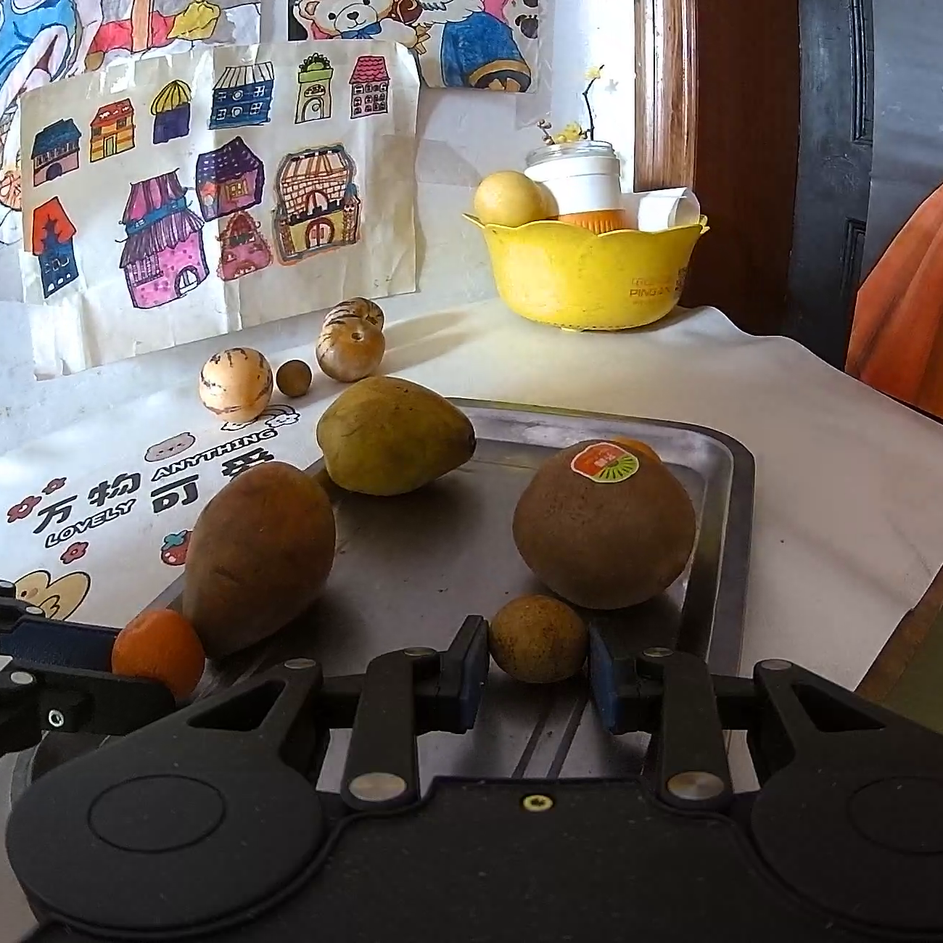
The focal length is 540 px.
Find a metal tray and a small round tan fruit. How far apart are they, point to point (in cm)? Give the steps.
Metal tray: at (429, 558), depth ≈ 21.3 cm
Small round tan fruit: at (537, 640), depth ≈ 13.6 cm
Gap in the image plane ≈ 4.5 cm
Depth gap = 21.3 - 13.6 = 7.7 cm
Total distance = √(gap in the image plane² + depth gap²) = √(4.5² + 7.7²) = 8.9 cm
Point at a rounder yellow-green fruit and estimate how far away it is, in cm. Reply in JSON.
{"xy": [509, 198], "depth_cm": 37.0}
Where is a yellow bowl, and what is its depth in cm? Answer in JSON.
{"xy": [558, 273], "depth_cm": 39.4}
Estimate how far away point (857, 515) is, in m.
0.235
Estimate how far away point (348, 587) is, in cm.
19.9
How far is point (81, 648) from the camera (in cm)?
11.8
